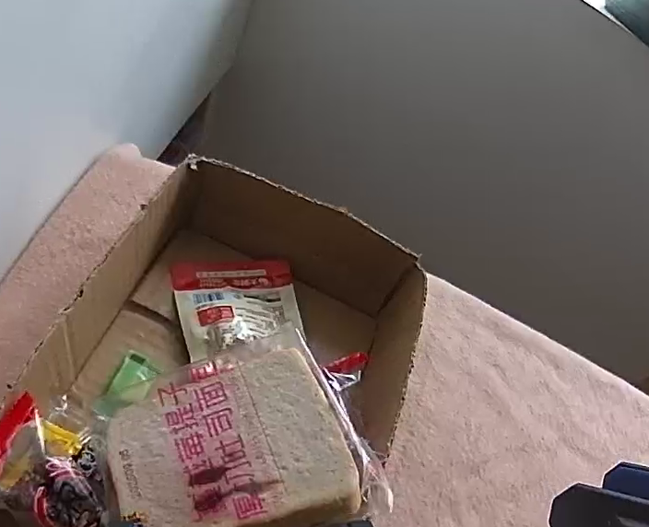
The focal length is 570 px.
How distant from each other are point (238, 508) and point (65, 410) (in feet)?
0.400

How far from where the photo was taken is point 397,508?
0.307 meters

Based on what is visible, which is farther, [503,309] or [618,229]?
[503,309]

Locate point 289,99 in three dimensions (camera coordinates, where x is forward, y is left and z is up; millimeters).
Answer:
(812, 46, 242)

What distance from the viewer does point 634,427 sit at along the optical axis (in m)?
0.429

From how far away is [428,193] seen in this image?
0.871 meters

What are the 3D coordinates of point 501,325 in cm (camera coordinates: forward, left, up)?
(43.3, -14.0, -4.4)

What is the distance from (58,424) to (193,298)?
0.361 feet

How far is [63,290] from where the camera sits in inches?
12.52

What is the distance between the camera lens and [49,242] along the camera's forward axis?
0.338m

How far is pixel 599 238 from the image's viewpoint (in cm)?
83.8

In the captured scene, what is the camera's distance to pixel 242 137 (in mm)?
872

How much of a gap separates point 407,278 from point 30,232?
9.78 inches

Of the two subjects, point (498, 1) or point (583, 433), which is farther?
point (498, 1)

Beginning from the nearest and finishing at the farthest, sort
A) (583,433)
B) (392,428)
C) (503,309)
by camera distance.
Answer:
(392,428)
(583,433)
(503,309)

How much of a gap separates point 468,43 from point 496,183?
0.224 m

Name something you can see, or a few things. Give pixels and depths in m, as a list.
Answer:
- pink cloth [529, 469]: 0.359 m
- open cardboard box [400, 347]: 0.319 m
- green packet [128, 375]: 0.291 m

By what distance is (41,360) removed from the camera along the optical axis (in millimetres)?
233
